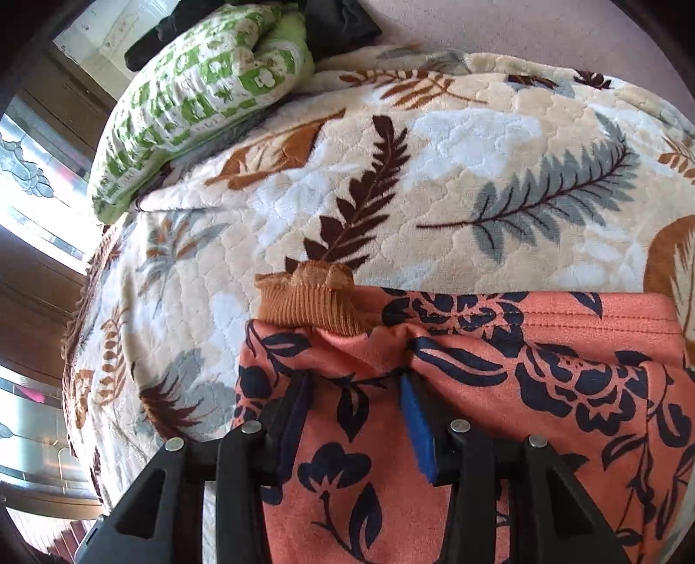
camera depth of the surface at 178,458: 56 millimetres
viewer distance to the surface at 402,255: 152 millimetres
additional distance the surface at 201,276 beyond the surface at 491,256: 75 millimetres
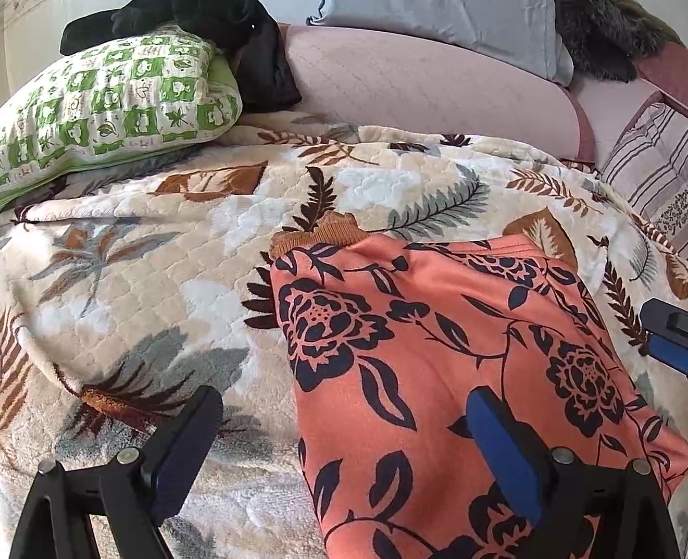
camera depth of the surface at 286,377: 188 millimetres
viewer distance to the surface at 119,168: 342 millimetres
additional distance the surface at 278,94 beyond the surface at 325,182: 68 millimetres
